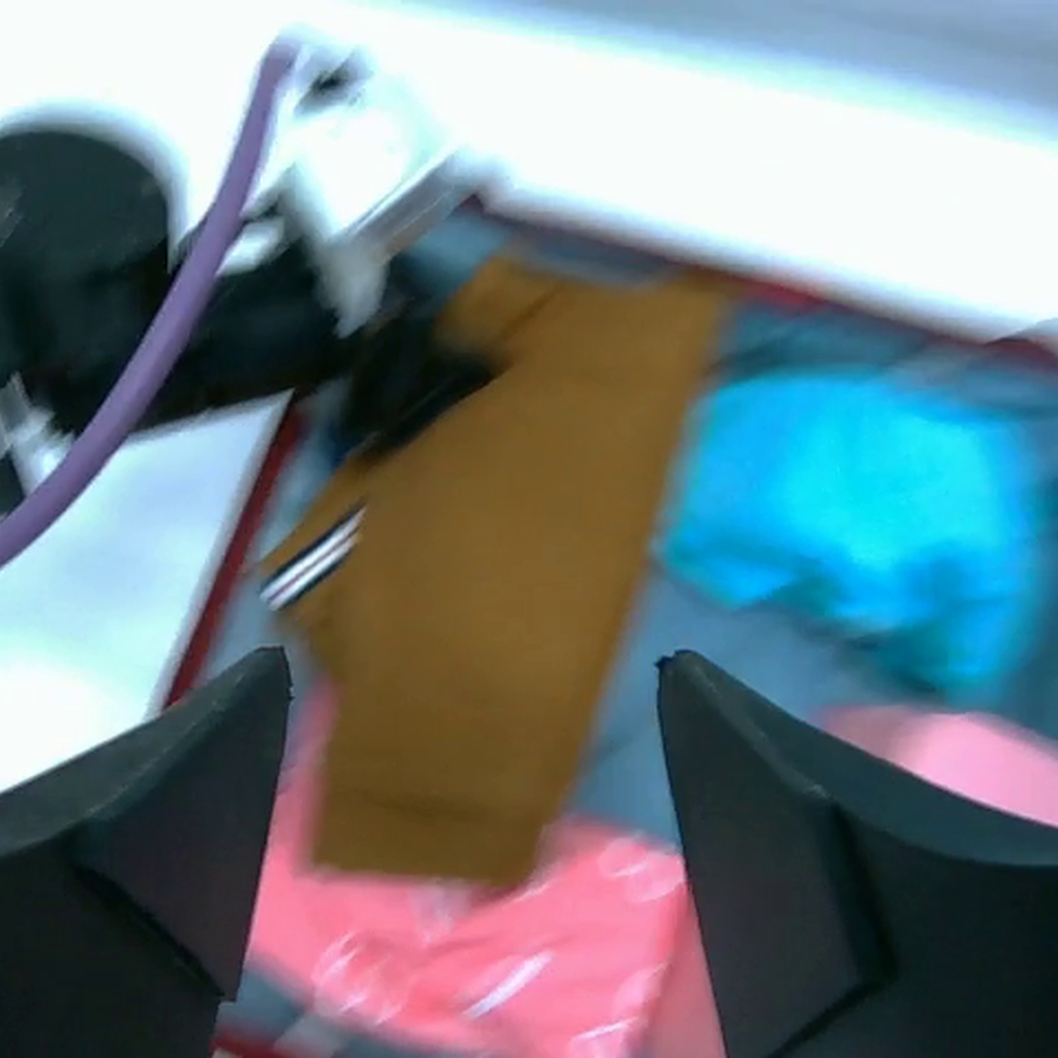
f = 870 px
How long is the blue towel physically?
close to 16.3 cm
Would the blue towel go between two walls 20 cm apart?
Yes.
